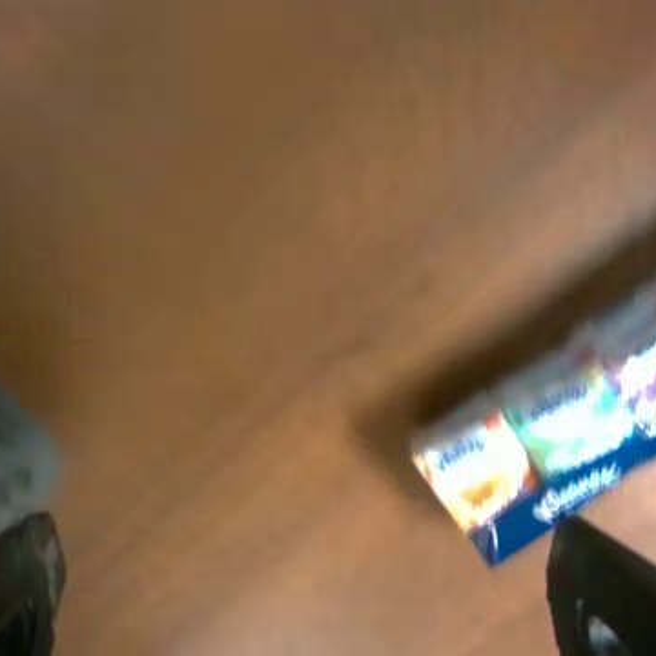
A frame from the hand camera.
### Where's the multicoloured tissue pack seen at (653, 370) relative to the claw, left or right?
Right

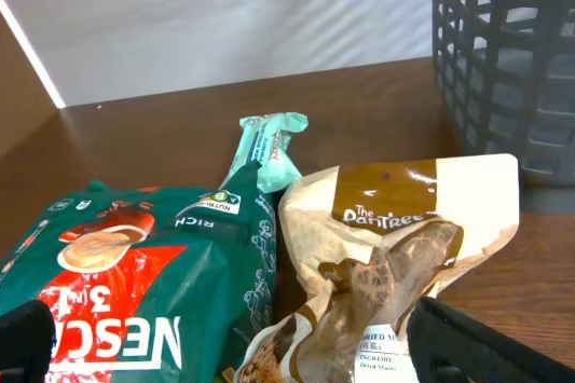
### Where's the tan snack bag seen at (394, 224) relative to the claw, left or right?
Right

